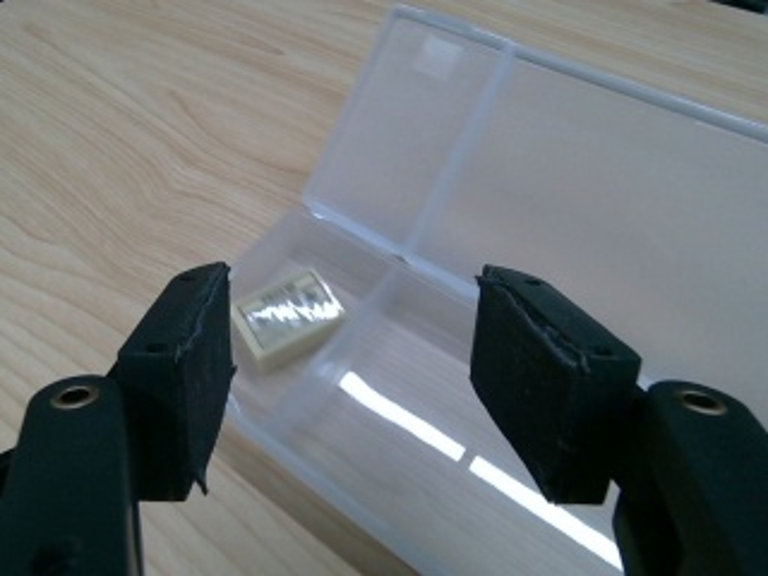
Query: In the real world, how wide is the small cream eraser?
a: 12 cm b: 5 cm c: 8 cm d: 3 cm
Result: d
Query: From where this photo was taken, how far away is the small cream eraser?
a: 147 cm b: 73 cm c: 36 cm d: 18 cm
Result: d
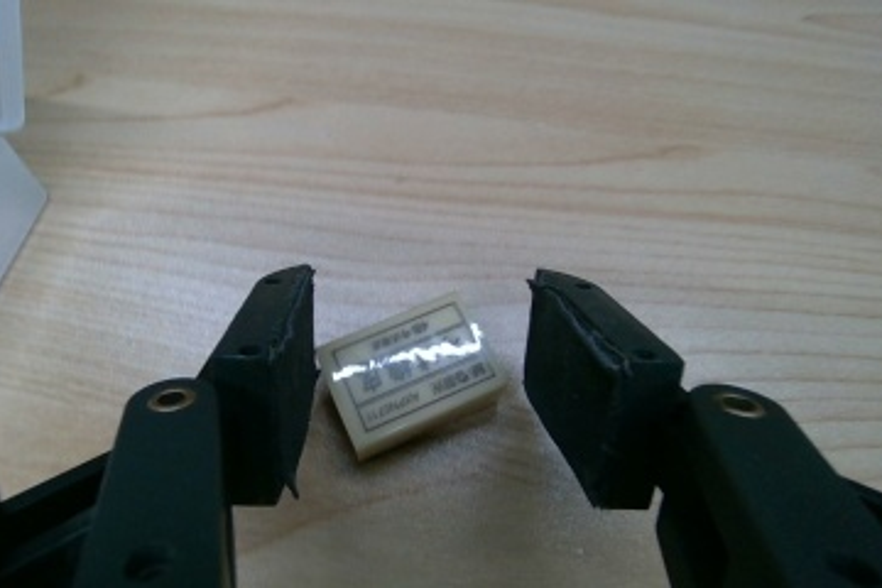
Query: From where this photo was taken, how far away is the small cream eraser?
a: 7 cm b: 3 cm c: 11 cm d: 5 cm
Result: c
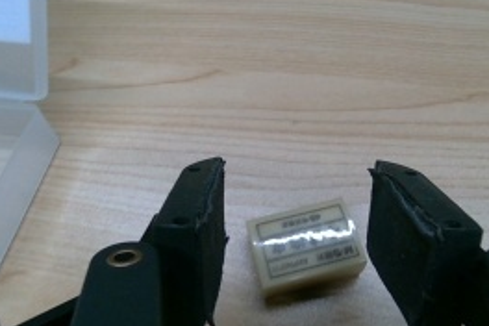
Query: From where this photo was taken, how far away is the small cream eraser?
a: 6 cm b: 12 cm
Result: b
